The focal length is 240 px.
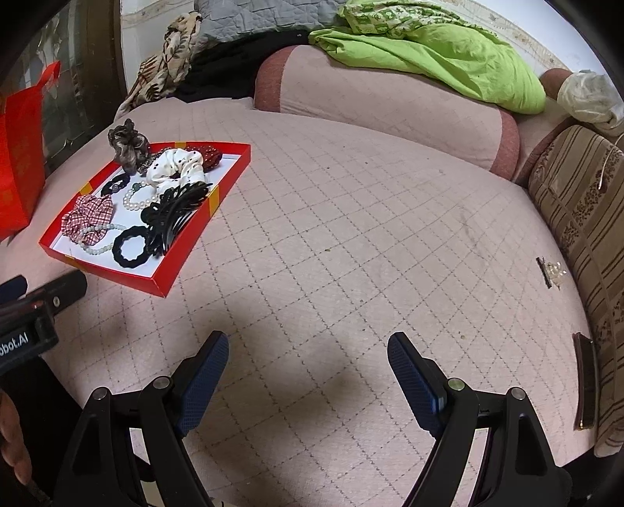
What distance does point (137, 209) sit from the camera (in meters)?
0.250

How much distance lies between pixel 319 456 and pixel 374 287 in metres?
0.159

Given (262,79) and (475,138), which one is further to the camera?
(262,79)

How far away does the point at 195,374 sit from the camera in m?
0.072

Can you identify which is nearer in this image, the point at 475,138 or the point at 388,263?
the point at 388,263

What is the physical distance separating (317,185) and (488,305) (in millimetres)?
275

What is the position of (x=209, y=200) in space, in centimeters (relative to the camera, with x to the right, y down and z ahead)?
(-10.8, -7.5, 23.9)

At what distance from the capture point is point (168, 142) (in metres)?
0.328

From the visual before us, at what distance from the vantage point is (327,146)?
40.5 centimetres

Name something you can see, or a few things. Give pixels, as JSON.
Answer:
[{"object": "striped cushion", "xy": [577, 203]}, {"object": "small pearl clip", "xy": [552, 272]}]

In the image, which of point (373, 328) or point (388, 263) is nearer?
point (373, 328)

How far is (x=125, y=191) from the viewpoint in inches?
10.82

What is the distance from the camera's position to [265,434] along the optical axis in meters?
0.140

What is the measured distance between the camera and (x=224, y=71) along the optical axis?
1.691ft

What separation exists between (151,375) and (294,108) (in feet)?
2.171

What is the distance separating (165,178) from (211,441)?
288mm

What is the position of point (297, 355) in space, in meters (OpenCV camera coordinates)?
(-0.008, 0.066, 0.178)

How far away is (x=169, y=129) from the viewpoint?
44.0 centimetres
